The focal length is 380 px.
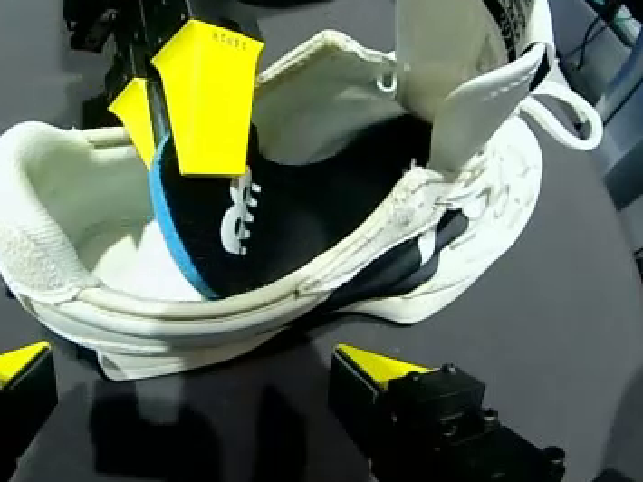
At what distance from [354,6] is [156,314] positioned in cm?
34.3

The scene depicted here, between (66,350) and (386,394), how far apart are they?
6.15 inches

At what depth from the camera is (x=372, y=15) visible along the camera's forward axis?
0.321 m

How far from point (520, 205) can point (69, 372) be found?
252mm

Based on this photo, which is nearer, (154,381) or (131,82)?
(131,82)

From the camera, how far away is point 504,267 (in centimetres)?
24.0

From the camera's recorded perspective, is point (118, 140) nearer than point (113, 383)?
Yes

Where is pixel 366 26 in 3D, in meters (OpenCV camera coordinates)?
(0.052, -0.190, 0.310)

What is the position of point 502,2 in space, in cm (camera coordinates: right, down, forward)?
(6.0, -6.6, 8.9)

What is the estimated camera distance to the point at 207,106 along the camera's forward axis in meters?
0.089

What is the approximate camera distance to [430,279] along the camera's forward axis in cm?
17.6

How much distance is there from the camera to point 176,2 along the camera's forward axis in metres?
0.085

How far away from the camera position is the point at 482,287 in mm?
229

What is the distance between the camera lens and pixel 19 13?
0.753 ft

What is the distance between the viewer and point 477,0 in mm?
94

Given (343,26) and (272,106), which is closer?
(272,106)

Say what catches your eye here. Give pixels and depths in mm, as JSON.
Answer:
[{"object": "insole", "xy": [220, 229], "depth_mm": 108}]

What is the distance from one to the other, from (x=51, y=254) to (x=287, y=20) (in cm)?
28.9
